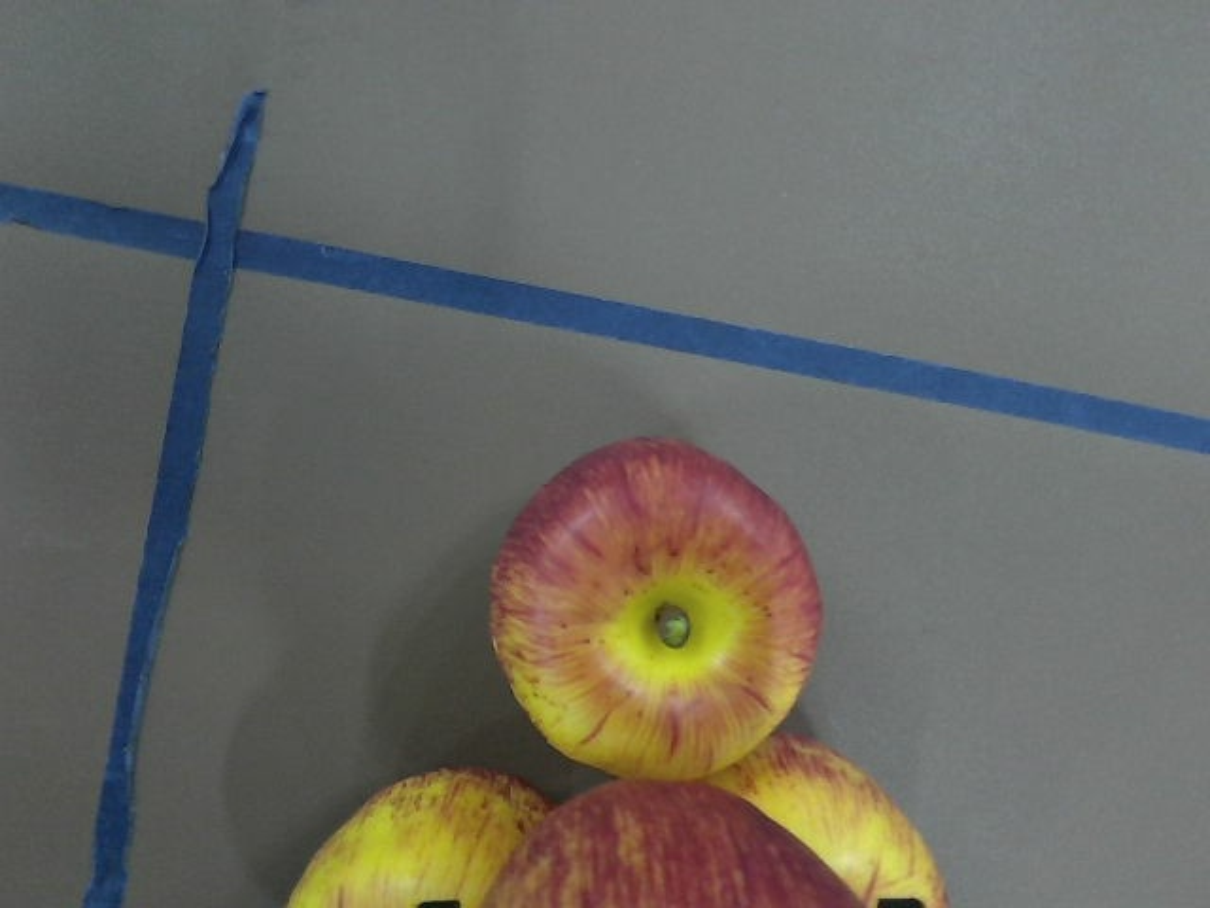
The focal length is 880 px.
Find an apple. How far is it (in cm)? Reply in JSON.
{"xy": [656, 613], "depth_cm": 16.3}
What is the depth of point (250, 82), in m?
0.204
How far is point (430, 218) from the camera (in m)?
0.209
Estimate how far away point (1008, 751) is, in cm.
23.1
